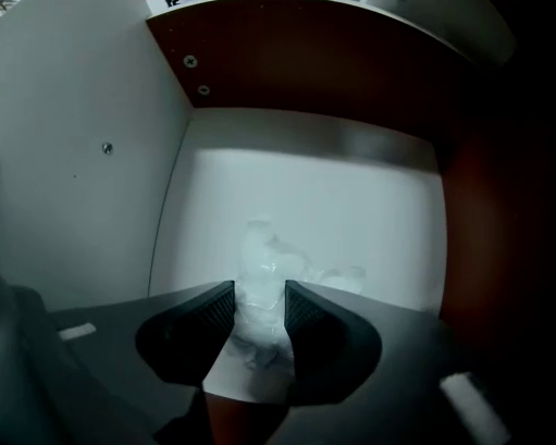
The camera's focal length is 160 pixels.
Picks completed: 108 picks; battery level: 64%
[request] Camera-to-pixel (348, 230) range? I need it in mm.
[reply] 126 mm
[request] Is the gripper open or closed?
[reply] The gripper is partly open, with a gap between its two fingers.
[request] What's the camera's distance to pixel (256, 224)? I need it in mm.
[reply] 123 mm
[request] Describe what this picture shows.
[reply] A gripper with two black ribbed fingers reaches toward a clear or whitish object in a compartment with a white bottom and dark reddish-brown sides.
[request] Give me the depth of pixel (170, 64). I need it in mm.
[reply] 80 mm
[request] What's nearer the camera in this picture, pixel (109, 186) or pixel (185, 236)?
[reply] pixel (109, 186)
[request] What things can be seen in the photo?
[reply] Black gripper fingers, a clear or whitish item, a white-bottomed compartment, screws
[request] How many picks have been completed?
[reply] 108 picks have been completed.
